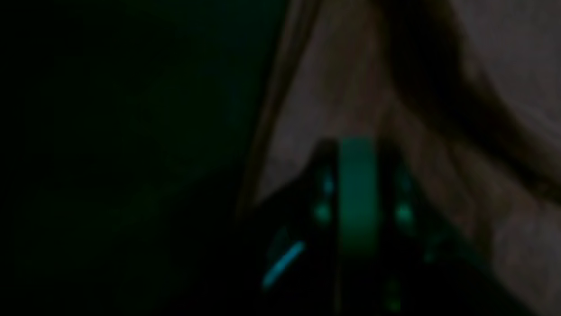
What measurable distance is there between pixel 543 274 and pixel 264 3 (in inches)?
5.28

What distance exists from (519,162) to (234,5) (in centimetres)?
10.8

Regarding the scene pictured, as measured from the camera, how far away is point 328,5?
148mm

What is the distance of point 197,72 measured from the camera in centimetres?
14.1

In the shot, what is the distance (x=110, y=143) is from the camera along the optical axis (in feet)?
0.454

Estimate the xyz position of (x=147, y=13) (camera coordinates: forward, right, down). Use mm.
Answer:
(140, -34, -38)

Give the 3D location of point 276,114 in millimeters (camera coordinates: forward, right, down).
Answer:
(144, -1, -12)

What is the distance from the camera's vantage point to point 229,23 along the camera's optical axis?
0.468ft

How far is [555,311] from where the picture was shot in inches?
6.55

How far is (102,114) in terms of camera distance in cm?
13.8

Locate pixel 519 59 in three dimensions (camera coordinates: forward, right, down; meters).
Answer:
(0.162, 0.082, -0.034)

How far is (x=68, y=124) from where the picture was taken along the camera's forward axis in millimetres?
137

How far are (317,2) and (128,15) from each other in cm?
5.2

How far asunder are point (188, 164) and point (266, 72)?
34 mm

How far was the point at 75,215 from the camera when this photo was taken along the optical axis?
0.137 meters

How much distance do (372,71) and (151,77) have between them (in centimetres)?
6.4

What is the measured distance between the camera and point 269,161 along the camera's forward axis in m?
0.143

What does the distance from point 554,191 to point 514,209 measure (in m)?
0.018
